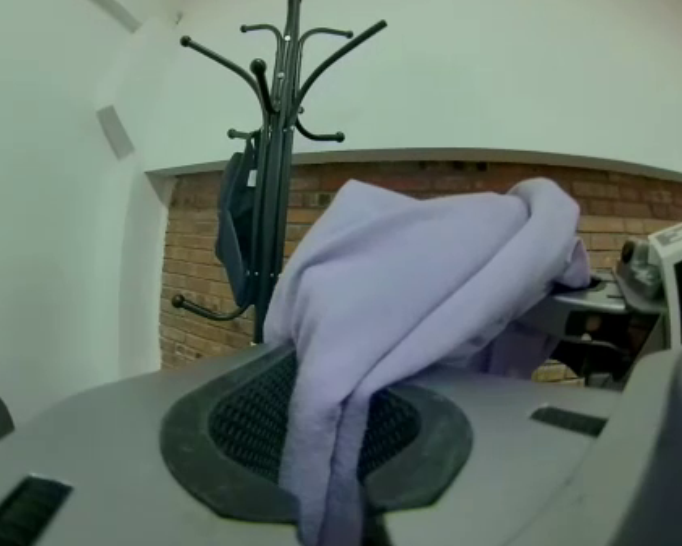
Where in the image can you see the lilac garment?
(428,282)

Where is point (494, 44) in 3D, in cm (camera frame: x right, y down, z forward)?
(50.7, -65.2, 49.6)

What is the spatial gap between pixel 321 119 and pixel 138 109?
80.3 cm

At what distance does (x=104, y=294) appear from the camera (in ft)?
2.36

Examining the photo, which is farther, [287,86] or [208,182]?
[208,182]

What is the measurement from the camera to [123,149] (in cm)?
68.2

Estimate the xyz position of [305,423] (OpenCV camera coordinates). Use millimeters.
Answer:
(-13, 63, 96)

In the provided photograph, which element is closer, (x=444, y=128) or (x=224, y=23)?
(x=444, y=128)

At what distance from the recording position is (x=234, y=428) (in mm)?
73

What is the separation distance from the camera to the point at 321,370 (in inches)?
3.72

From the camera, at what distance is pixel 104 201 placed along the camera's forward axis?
691 millimetres

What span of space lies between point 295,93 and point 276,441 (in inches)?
17.84

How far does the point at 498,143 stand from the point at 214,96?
3.067 feet

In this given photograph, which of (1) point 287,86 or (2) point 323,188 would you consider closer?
(1) point 287,86

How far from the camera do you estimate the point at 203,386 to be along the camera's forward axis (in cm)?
7.2

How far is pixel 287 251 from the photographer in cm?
80.4

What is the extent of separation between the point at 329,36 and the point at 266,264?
0.80 meters

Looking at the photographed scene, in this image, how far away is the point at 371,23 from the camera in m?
0.55
